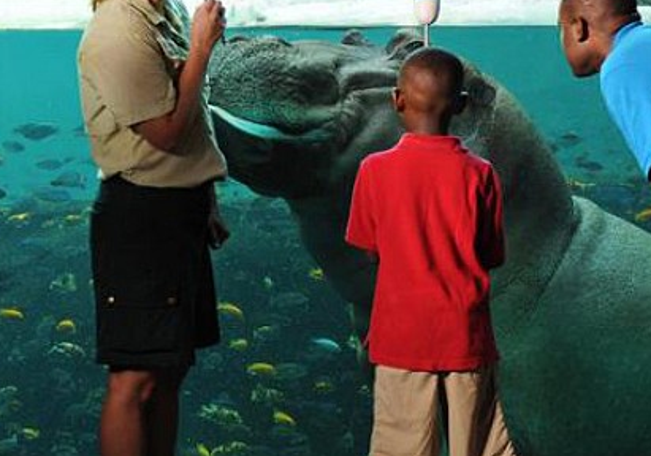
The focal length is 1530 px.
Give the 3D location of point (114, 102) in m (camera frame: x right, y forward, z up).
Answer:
(-0.51, 3.77, 0.31)

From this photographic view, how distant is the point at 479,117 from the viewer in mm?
4833

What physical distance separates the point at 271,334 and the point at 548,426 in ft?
3.02

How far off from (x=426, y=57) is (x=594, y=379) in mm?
1500

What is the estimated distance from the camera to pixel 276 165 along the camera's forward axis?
4824 millimetres

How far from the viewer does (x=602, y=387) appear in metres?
4.73

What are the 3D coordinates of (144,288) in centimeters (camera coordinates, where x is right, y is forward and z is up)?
(-45, 387, -15)

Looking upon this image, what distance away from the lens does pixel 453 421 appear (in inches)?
147

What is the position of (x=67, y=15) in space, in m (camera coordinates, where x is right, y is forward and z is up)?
(-0.81, 4.86, 0.67)

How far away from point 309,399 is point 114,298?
1.19 meters

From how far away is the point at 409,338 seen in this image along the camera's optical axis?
12.2 ft

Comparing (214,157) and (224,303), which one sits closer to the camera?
(214,157)

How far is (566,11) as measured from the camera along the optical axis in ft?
11.8

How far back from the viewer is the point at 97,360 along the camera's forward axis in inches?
155

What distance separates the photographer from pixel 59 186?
503 cm

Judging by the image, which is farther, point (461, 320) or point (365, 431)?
point (365, 431)

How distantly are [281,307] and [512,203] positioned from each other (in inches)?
31.8

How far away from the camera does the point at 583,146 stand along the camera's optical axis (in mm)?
4923

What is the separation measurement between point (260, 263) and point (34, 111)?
2.91 feet

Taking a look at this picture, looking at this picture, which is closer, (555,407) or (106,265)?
(106,265)

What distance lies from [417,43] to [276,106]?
1.59 ft
